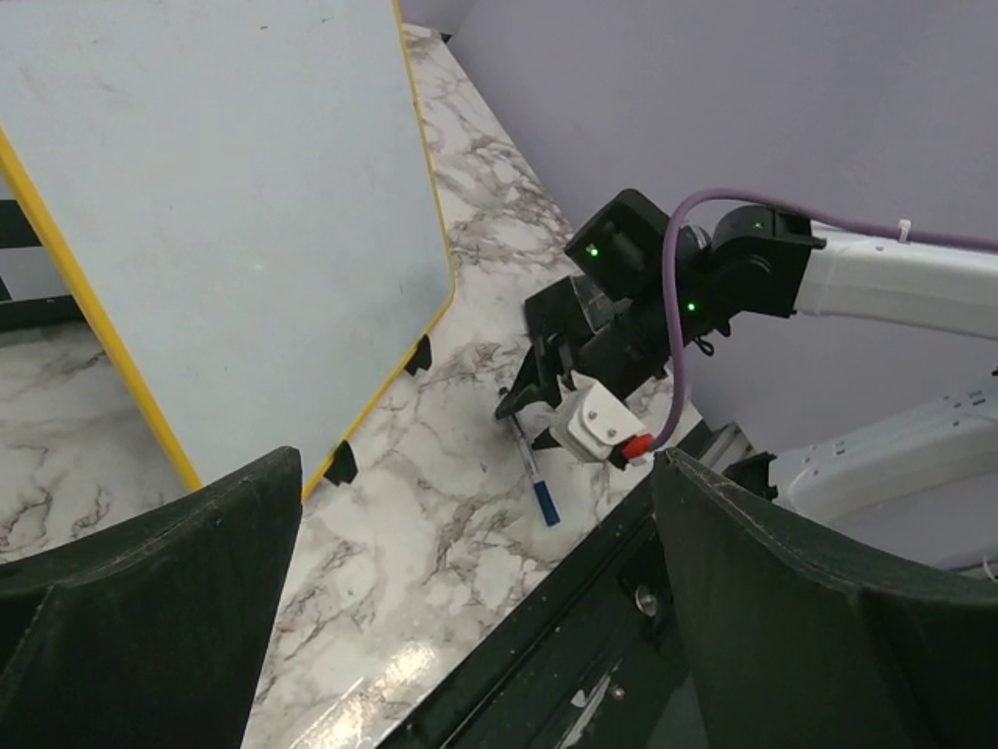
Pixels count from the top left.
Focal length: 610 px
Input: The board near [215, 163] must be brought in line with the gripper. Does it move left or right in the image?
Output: right
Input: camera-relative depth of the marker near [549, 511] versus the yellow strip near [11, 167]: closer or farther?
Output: farther
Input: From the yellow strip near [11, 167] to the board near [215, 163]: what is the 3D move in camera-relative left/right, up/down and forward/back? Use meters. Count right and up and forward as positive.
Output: +0.031, +0.034, +0.090
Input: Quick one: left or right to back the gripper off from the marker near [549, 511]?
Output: left
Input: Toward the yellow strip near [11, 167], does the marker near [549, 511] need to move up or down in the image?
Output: up
